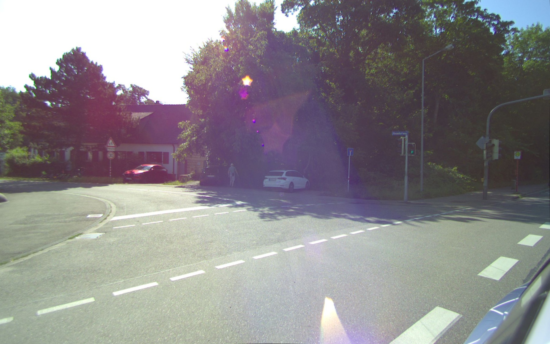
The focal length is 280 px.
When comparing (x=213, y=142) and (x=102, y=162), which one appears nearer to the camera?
(x=213, y=142)

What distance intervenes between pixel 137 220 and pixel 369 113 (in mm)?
22303

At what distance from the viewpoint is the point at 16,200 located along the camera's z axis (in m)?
11.1

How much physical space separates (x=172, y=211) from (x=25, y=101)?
2229 cm

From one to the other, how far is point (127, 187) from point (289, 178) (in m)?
9.81

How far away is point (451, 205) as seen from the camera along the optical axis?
1266 centimetres

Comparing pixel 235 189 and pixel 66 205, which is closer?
pixel 66 205

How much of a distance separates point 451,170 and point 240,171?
17.7 meters

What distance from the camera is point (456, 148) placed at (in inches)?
985

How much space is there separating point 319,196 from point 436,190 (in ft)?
27.7

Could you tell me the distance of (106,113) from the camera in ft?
81.8

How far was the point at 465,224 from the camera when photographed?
788cm

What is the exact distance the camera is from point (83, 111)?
2647cm

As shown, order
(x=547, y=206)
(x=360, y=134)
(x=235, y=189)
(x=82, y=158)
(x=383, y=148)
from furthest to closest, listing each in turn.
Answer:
(x=82, y=158) → (x=383, y=148) → (x=360, y=134) → (x=235, y=189) → (x=547, y=206)

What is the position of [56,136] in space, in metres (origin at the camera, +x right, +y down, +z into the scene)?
(-18.71, -2.72, 24.81)

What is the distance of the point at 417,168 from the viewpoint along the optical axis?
23.6 meters

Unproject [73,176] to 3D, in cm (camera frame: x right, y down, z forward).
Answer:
(-1647, 64, 2368)

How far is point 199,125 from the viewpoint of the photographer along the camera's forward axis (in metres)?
21.5

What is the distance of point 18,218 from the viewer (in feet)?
25.6

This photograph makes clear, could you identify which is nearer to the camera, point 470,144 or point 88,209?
point 88,209

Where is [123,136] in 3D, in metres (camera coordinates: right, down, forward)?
(-14.14, -2.91, 27.13)

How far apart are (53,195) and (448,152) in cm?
3009

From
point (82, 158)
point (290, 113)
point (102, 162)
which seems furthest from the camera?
point (82, 158)
